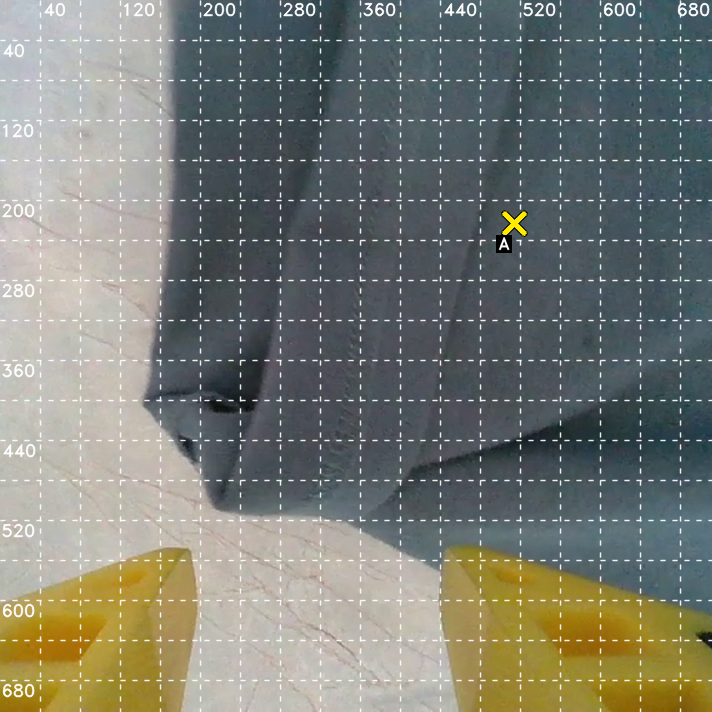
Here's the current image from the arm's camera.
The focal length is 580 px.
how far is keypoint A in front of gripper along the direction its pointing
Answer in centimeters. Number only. 4.9
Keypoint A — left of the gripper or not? No.
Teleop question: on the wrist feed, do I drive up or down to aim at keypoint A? up
